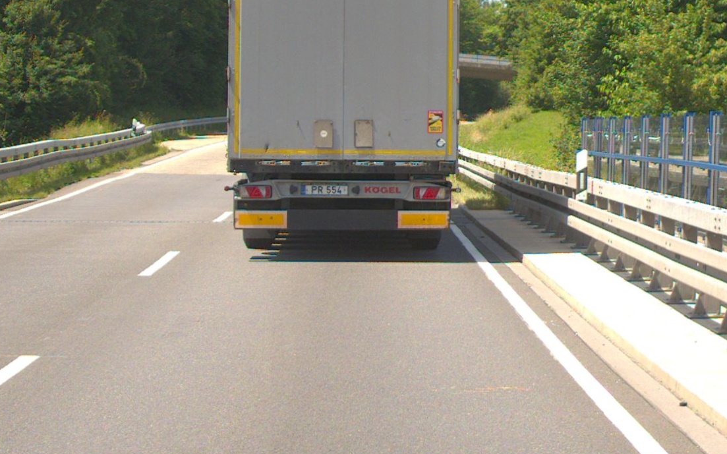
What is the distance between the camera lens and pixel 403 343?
1591 centimetres

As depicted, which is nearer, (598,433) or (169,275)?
(598,433)

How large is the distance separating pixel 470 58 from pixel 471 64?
71 millimetres

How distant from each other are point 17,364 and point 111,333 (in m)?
2.19

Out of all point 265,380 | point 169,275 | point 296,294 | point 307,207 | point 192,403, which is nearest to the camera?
point 192,403

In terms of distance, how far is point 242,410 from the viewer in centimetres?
1207

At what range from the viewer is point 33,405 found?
478 inches

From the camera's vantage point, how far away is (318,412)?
12.0 meters

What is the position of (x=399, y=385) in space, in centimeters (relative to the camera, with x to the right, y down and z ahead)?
(21, 92, 1330)

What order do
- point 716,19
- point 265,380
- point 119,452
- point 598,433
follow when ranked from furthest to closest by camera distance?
point 716,19, point 265,380, point 598,433, point 119,452

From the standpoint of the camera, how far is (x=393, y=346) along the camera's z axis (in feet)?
51.2

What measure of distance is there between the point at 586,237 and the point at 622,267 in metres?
4.95

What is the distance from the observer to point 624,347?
1566cm

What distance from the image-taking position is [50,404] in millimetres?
12178

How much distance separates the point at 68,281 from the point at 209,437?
10.6 m

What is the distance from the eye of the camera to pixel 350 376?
44.9ft

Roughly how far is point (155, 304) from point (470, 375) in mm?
5659

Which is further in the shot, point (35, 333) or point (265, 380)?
point (35, 333)

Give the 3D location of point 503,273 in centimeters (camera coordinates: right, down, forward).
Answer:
(142, 47, 2302)

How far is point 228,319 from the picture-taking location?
17.8 meters

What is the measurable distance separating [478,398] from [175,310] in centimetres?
622

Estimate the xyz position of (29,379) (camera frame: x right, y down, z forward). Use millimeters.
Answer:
(-1988, 903, 13497)
